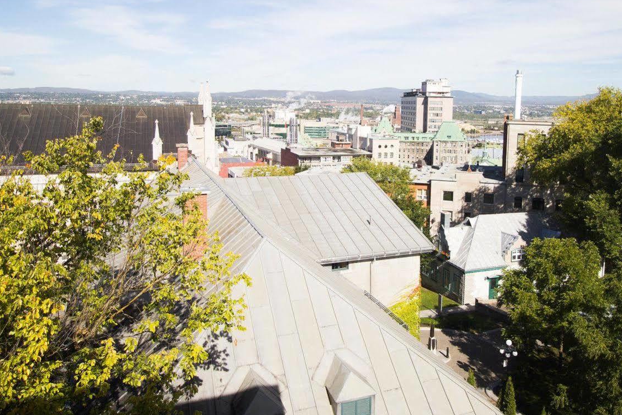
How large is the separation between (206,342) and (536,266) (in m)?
13.3

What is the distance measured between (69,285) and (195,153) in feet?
130

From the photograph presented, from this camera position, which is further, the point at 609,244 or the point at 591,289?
the point at 609,244

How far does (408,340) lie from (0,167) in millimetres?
8461

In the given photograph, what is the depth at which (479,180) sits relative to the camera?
177 ft

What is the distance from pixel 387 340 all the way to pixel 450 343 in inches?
666

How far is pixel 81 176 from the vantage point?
9218 millimetres

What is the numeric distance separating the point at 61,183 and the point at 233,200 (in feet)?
30.4

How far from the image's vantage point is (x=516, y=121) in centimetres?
5728

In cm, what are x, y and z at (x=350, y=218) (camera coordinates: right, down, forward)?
(155, 39, 2156)

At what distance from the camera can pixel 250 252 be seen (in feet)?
43.7

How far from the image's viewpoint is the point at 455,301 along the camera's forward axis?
35.9m

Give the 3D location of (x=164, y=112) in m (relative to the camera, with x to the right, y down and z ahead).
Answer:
(-12.36, -8.17, 48.96)

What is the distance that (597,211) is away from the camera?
29.7 meters

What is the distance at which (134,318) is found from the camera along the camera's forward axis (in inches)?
462

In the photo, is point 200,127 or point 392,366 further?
point 200,127

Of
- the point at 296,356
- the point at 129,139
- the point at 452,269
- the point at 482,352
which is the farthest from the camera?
the point at 129,139

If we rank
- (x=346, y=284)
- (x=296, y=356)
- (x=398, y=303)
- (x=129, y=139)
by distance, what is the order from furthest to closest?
(x=129, y=139)
(x=398, y=303)
(x=346, y=284)
(x=296, y=356)

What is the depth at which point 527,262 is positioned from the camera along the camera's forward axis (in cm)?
2028

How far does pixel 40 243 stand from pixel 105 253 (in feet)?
3.09

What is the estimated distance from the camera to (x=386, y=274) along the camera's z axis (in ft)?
67.3

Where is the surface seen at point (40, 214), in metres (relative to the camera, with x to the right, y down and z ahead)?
(-3.90, 0.08, 8.64)

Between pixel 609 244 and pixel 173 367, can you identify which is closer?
pixel 173 367
